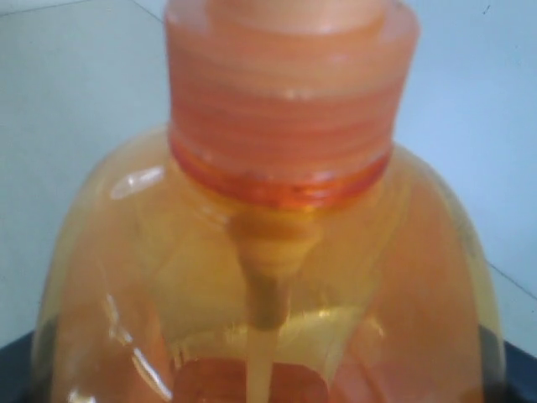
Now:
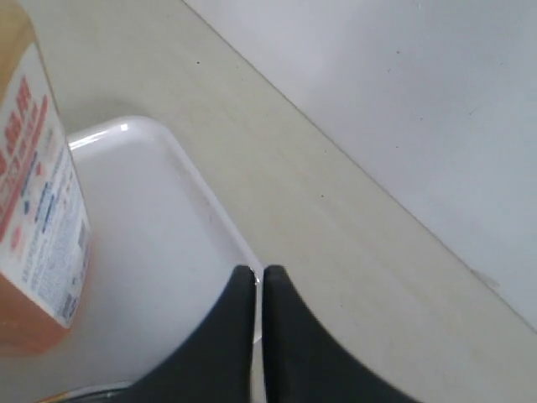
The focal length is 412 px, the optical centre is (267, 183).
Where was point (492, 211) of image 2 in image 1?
out of view
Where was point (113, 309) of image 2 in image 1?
out of view
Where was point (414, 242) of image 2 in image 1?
out of view
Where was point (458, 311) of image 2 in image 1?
out of view
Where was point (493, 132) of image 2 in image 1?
out of view
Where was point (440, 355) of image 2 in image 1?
out of view
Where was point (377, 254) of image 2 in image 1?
out of view
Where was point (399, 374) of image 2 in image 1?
out of view
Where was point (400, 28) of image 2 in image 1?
out of view
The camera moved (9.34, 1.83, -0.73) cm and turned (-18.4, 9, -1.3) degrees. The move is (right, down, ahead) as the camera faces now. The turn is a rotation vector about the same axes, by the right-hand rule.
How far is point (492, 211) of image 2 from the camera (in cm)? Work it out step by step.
Same point in image 1: out of view, so can't triangulate
Depth ~ 29.4 cm
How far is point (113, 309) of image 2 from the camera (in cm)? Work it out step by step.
Same point in image 1: out of view, so can't triangulate
Depth ~ 25.9 cm
